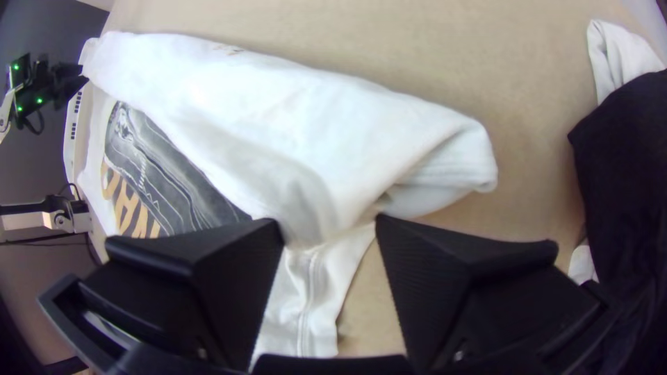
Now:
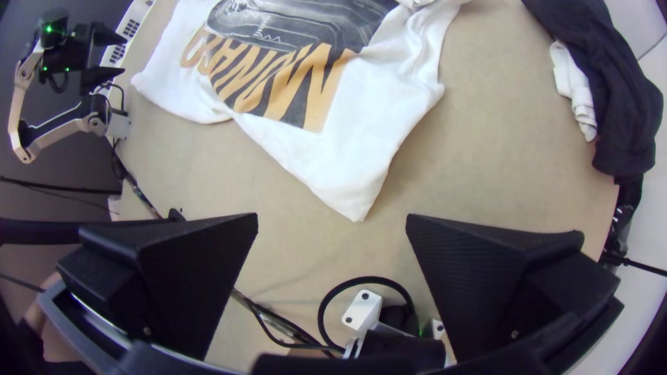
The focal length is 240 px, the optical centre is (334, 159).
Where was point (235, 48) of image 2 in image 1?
[130, 198]
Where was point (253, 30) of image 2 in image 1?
[137, 176]
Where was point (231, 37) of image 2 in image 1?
[124, 178]
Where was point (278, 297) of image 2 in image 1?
out of view
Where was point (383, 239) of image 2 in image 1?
out of view
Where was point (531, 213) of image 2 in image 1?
out of view
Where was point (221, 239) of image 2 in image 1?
on the gripper
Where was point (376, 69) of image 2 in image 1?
hidden
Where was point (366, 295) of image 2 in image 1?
out of view
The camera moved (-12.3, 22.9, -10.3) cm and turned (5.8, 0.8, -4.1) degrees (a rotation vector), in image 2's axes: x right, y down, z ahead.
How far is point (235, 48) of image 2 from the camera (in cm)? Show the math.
Same point in image 1: (130, 198)
Lens distortion: too large to triangulate
Depth ≈ 32.4 cm
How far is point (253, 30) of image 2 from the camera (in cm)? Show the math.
Same point in image 1: (137, 176)
Lens distortion: too large to triangulate
Depth ≈ 32.2 cm
